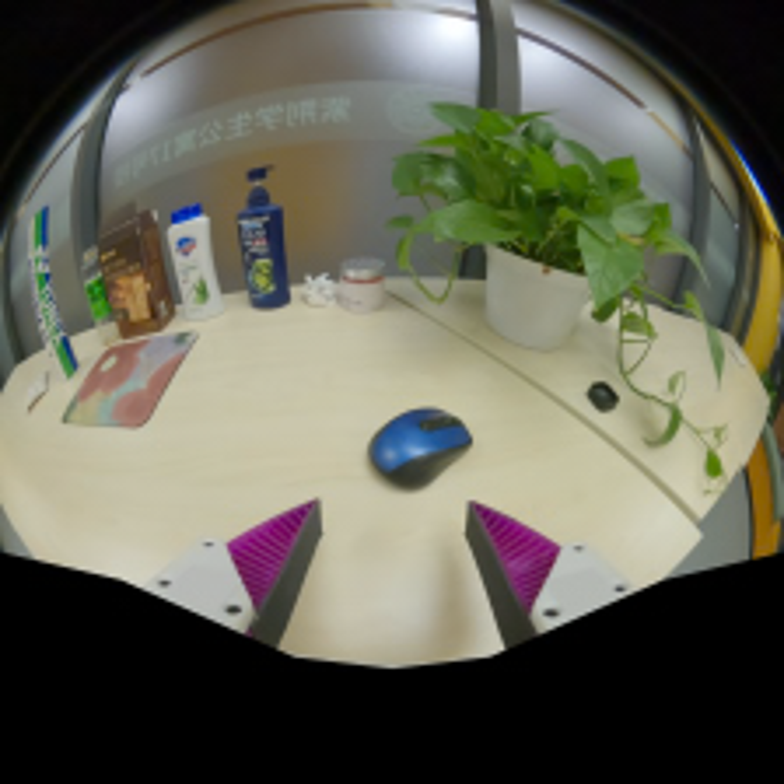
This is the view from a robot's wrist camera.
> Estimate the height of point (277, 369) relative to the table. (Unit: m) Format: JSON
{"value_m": 0.000}
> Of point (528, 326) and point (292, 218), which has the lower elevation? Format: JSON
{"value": "point (528, 326)"}
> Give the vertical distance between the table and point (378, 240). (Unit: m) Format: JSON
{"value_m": 0.060}
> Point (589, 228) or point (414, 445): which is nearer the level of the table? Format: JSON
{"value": "point (414, 445)"}
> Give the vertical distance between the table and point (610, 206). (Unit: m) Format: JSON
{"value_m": 0.238}
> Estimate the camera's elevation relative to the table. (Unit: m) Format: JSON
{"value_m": 0.221}
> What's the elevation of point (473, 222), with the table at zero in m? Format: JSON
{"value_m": 0.177}
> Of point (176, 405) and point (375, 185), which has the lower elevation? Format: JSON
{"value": "point (176, 405)"}
